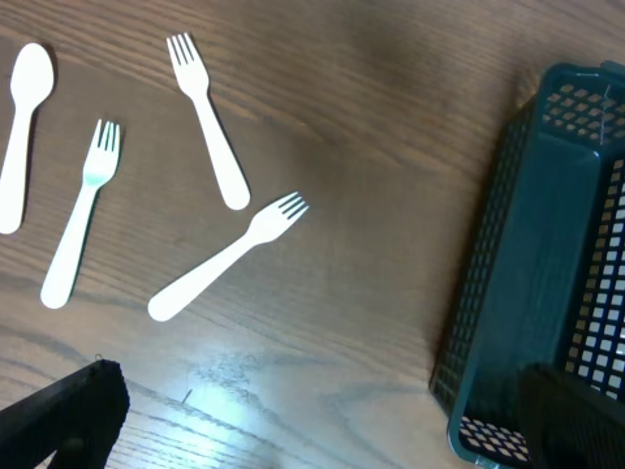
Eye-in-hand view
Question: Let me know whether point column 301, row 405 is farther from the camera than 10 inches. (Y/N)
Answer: Y.

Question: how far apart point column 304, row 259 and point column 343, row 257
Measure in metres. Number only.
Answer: 0.03

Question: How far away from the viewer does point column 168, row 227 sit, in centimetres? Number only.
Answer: 36

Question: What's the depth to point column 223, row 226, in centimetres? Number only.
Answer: 37

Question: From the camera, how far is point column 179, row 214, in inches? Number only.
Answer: 14

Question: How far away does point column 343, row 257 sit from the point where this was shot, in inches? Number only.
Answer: 15

